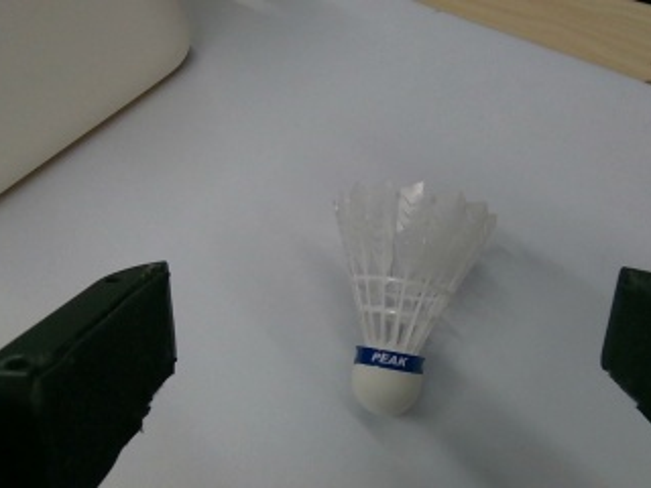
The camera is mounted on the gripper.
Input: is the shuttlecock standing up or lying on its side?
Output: it's lying on its side.
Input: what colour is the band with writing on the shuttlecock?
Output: the band is blue.
Input: Can you tell how far point column 342, row 332 is from the camera (inches)?
Output: 7.4 inches
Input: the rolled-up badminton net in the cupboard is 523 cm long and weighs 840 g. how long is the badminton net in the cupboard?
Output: 523 cm
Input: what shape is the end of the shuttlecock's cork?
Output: it's rounded, like a dome.
